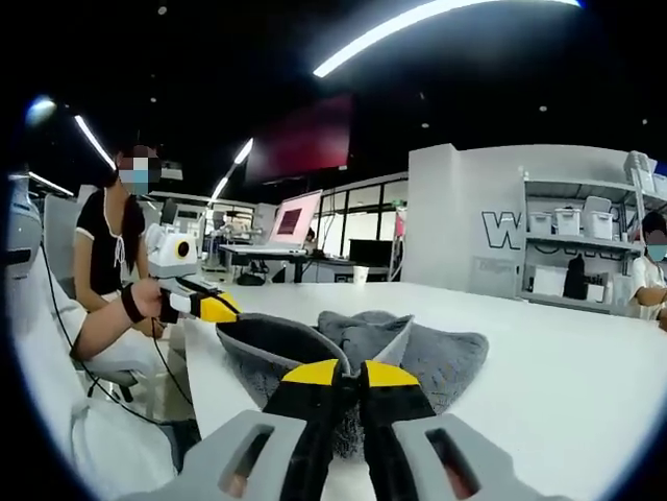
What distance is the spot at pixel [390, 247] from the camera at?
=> 3.24 meters
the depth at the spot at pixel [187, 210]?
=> 4.98 meters
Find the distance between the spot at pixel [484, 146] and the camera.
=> 2.34 meters
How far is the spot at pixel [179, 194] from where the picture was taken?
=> 4.80 meters
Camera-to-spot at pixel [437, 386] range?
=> 0.18 meters
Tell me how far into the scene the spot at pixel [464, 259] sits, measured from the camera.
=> 2.44 meters
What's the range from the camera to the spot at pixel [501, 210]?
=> 2.19 meters
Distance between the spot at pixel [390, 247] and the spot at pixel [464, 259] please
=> 1.14 meters
